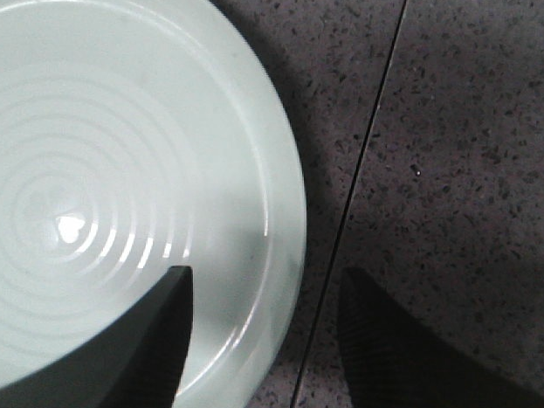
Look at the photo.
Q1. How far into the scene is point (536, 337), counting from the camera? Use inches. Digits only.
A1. 6.0

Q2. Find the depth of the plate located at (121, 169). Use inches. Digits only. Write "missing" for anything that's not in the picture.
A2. 6.1

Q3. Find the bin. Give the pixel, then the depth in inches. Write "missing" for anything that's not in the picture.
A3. missing

